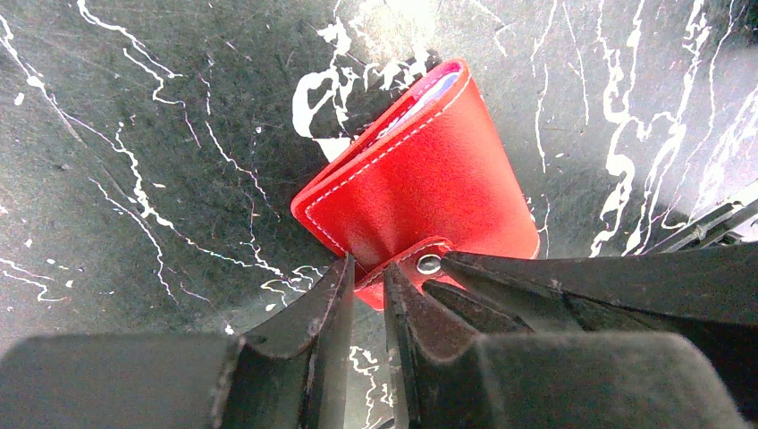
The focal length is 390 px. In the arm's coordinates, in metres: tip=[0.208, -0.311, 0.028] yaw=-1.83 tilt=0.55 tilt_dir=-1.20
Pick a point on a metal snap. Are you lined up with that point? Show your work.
Metal snap: pixel (427, 265)
Going straight down, the gripper lands at: (365, 264)
Offset right in the image ≈ 0.021 m
Offset up in the image ≈ -0.001 m
Image right, in the arm's axes = (cos(yaw), sin(yaw)) = (cos(-1.83), sin(-1.83)) = (-0.256, -0.967)
Image up, in the arm's axes = (-sin(yaw), cos(yaw)) = (0.967, -0.256)
Move = offset right × image right + offset up × image up = 0.021 × (-0.256, -0.967) + (-0.001) × (0.967, -0.256) = (-0.006, -0.020) m
New position = tip + move = (0.208, -0.311) + (-0.006, -0.020) = (0.202, -0.331) m
Length of the move = √((-0.006)² + (-0.020)²) = 0.021 m
Lined up (within 0.02 m)? 0.021 ≥ 0.02, so no
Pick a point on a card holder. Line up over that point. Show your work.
Card holder: pixel (416, 189)
Going straight down, the gripper lands at: (365, 264)
Offset right in the image ≈ 0.016 m
Offset up in the image ≈ 0.032 m
Image right, in the arm's axes = (cos(yaw), sin(yaw)) = (cos(-1.83), sin(-1.83)) = (-0.256, -0.967)
Image up, in the arm's axes = (-sin(yaw), cos(yaw)) = (0.967, -0.256)
Move = offset right × image right + offset up × image up = 0.016 × (-0.256, -0.967) + 0.032 × (0.967, -0.256) = (0.027, -0.024) m
New position = tip + move = (0.208, -0.311) + (0.027, -0.024) = (0.235, -0.335) m
Length of the move = √(0.027² + (-0.024)²) = 0.036 m
Already lined up (within 0.02 m)? 0.036 ≥ 0.02, so no
